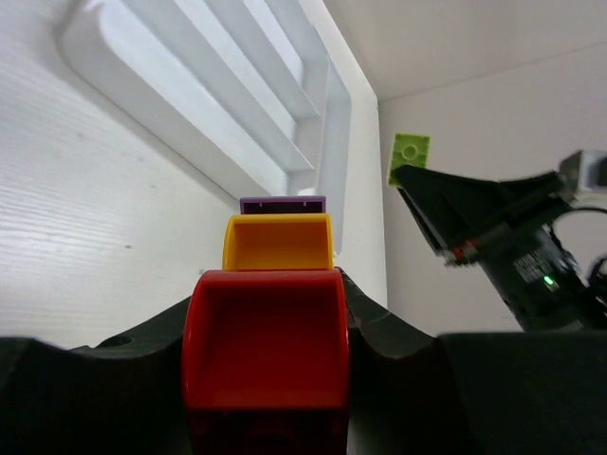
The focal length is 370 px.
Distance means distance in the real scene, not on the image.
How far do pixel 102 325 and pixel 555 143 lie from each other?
2.791 ft

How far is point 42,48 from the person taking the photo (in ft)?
0.681

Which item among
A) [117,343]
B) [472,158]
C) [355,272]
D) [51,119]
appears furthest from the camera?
[472,158]

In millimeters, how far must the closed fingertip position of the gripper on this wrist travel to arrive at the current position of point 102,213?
148

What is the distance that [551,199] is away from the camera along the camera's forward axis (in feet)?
0.914

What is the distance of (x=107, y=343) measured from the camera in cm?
7.7

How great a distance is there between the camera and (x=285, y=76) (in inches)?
16.19

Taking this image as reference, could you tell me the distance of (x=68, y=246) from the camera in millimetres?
209

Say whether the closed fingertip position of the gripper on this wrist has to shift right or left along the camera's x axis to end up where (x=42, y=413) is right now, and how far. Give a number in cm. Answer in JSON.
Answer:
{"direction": "left", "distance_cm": 2.2}

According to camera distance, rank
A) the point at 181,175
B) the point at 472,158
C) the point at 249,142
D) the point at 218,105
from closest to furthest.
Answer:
the point at 181,175 → the point at 218,105 → the point at 249,142 → the point at 472,158

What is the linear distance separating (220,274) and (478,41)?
847 mm

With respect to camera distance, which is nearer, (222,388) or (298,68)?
(222,388)

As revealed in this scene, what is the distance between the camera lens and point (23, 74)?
19.7 centimetres

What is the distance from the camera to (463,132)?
83.7cm

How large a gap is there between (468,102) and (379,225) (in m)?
0.355

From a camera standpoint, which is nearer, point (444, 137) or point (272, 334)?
point (272, 334)

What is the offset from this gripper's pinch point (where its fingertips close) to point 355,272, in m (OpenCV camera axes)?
(0.091, 0.052, 0.485)

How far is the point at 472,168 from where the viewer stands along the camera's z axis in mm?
810

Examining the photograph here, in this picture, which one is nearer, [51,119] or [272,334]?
[272,334]

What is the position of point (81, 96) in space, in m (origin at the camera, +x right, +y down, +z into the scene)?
(-0.137, -0.084, 0.225)

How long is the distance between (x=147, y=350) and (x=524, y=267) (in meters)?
0.290

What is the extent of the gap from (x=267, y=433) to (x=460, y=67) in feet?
3.016

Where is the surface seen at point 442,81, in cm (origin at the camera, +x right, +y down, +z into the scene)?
(32.3, -35.5, 86.7)

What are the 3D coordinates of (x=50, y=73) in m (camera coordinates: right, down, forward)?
(-0.146, -0.091, 0.210)

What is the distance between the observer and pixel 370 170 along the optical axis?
2.559ft

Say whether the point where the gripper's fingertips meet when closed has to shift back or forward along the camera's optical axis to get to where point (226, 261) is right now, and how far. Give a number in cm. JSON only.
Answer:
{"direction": "back", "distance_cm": 4.1}

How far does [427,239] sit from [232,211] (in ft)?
0.599
